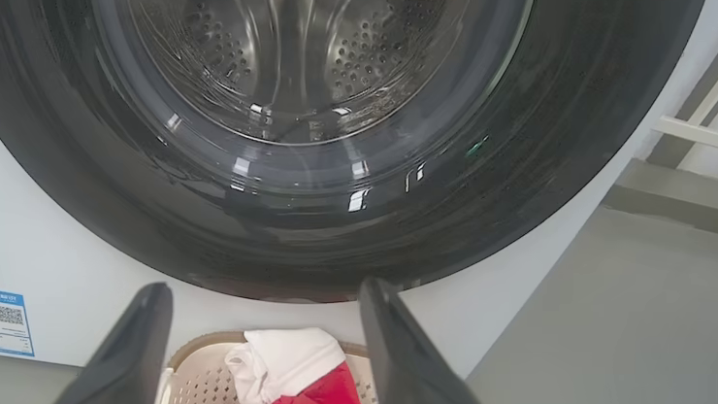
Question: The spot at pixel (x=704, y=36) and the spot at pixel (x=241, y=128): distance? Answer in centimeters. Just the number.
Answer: 35.9

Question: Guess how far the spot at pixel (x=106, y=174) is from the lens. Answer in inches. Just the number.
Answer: 13.5

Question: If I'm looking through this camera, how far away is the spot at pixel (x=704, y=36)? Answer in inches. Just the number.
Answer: 15.5

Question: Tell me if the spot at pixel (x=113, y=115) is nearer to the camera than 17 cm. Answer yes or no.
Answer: No.

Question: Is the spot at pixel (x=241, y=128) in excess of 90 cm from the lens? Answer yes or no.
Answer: No.

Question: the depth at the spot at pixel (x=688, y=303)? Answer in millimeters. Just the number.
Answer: 1141

